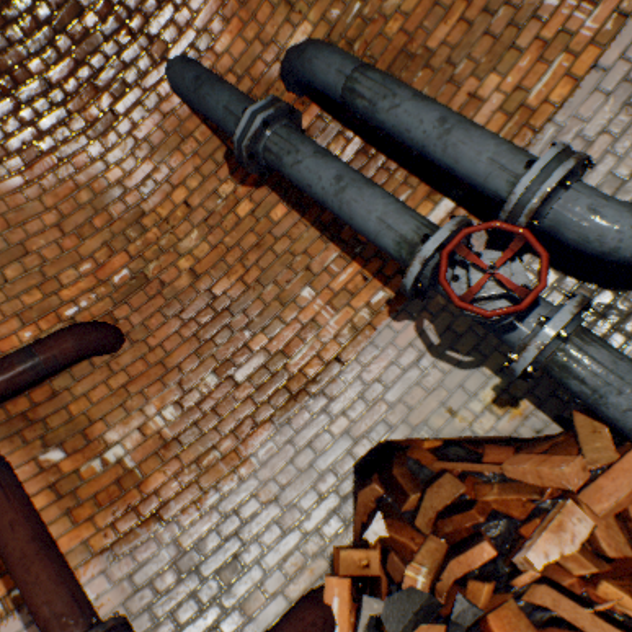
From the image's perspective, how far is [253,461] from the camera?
3.06 m

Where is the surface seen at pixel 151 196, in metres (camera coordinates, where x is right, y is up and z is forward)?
(-1.14, 0.82, 3.45)

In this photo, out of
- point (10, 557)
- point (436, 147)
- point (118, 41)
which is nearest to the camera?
point (10, 557)

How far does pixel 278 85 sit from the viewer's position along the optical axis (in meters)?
3.55

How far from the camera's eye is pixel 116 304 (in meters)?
3.32

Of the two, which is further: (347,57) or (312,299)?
(312,299)

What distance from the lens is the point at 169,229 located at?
349 cm

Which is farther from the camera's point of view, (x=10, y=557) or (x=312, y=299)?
(x=312, y=299)

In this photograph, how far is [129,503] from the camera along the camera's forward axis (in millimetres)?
2823

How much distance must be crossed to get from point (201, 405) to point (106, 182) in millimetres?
1607

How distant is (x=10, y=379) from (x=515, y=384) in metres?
2.82

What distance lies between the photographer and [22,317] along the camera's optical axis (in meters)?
3.05

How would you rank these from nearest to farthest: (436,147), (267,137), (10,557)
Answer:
(10,557)
(436,147)
(267,137)

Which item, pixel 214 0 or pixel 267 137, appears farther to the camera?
pixel 214 0

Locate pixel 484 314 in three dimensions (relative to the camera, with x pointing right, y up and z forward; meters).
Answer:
(0.64, 0.01, 2.13)

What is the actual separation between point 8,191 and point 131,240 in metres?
0.80

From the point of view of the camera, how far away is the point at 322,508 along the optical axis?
2949 mm

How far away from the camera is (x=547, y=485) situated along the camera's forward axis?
228 centimetres

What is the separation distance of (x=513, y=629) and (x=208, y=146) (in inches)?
123

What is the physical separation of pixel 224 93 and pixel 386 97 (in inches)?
39.2

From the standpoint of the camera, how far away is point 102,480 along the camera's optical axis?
2.86 meters

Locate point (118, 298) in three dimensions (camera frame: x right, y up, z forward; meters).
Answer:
(-1.32, 0.12, 3.33)

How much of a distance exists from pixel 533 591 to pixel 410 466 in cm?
97
